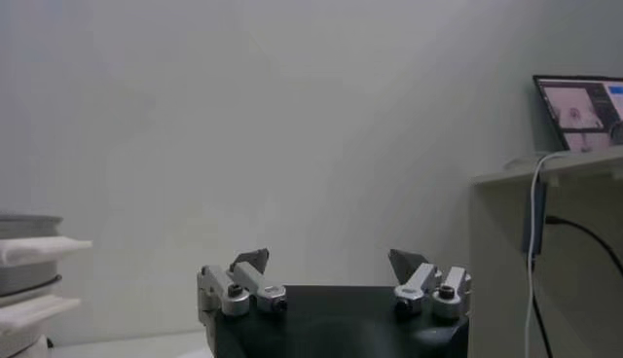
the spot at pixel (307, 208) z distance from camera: 0.71 m
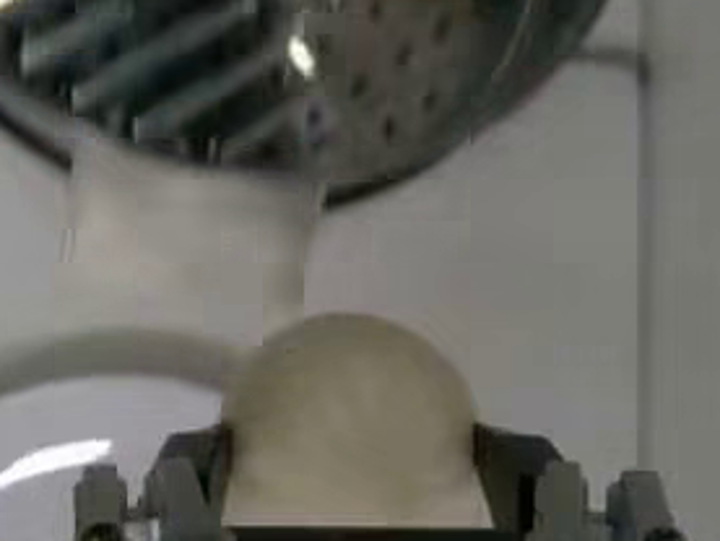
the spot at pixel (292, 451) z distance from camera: 0.23 m
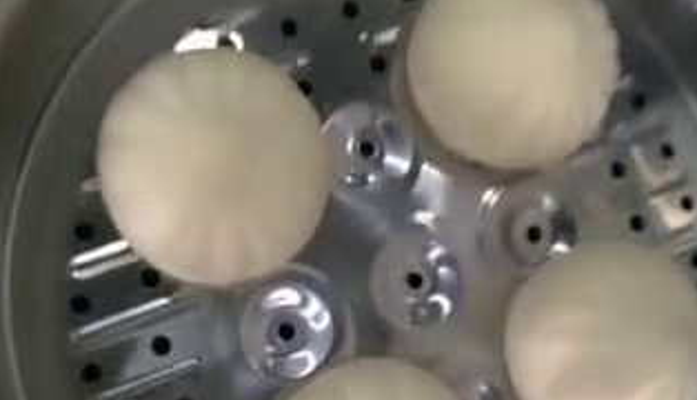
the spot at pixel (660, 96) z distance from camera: 0.29 m
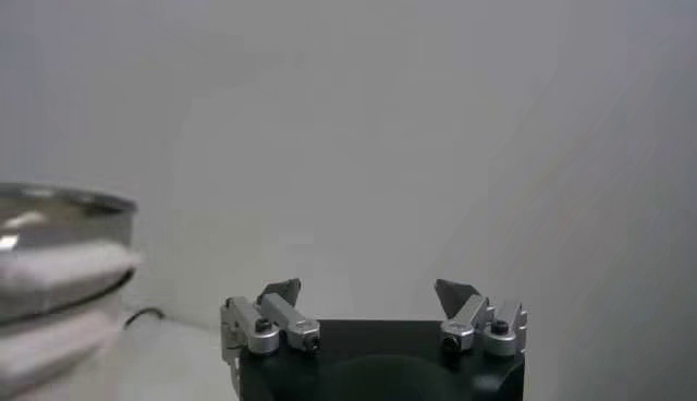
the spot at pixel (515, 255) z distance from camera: 0.54 m
